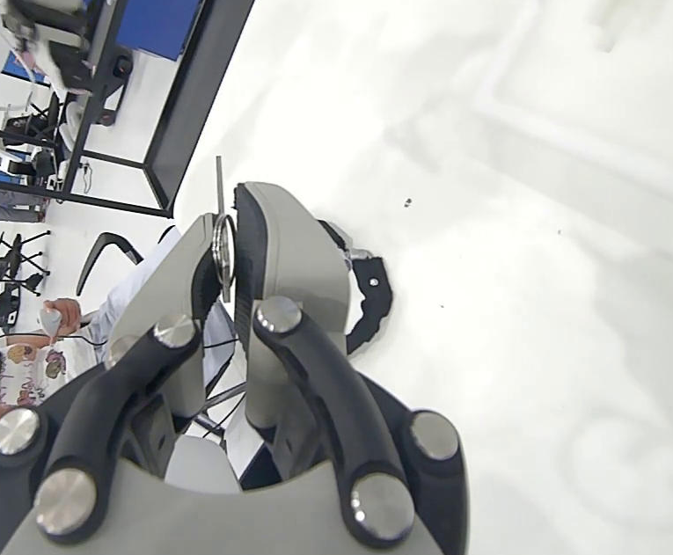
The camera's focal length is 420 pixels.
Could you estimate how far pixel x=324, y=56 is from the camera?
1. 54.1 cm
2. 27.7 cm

1.

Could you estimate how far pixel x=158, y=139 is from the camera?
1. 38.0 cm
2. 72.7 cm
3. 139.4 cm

3.

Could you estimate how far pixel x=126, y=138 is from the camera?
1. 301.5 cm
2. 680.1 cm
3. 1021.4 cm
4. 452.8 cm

1.

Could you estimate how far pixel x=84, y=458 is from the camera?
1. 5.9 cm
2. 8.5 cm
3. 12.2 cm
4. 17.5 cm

1.

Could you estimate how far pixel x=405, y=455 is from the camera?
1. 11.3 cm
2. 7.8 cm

2.

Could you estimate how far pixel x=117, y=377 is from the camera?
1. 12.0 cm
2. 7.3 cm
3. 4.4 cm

2.

